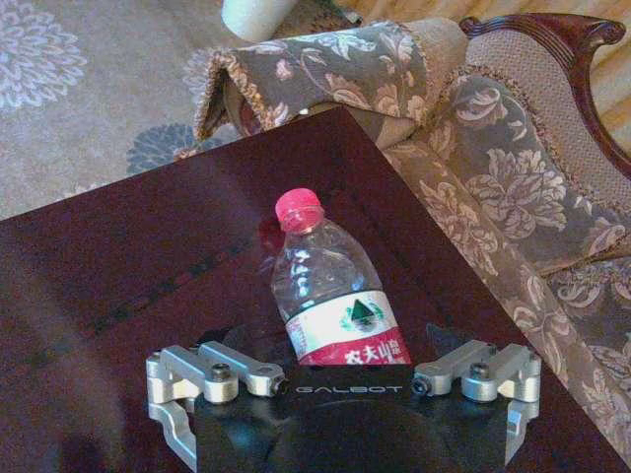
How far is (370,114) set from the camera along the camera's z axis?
0.903m

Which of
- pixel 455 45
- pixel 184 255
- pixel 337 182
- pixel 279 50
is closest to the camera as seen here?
pixel 184 255

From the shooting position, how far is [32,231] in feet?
0.710

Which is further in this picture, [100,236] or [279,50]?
[279,50]

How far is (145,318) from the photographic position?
220mm

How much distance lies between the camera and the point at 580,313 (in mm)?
1151

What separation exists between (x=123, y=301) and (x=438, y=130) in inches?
45.33

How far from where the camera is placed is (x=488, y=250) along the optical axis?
111.9 centimetres

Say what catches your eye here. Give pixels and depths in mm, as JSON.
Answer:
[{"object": "bottle", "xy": [329, 286], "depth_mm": 229}, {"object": "white pot", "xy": [254, 15], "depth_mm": 1580}]

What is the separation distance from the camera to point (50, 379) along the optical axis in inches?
7.42

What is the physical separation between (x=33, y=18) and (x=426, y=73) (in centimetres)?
129.1

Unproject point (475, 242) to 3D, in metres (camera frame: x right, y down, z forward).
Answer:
(0.455, 0.004, 1.114)

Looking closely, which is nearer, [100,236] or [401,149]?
[100,236]

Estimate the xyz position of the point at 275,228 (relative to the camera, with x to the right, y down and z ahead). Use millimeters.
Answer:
(-31, -10, 288)

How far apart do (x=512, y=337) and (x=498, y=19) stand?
4.168 feet

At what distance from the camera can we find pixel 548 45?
3.891 ft

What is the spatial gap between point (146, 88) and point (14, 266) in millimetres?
1351

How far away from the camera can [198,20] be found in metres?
1.615
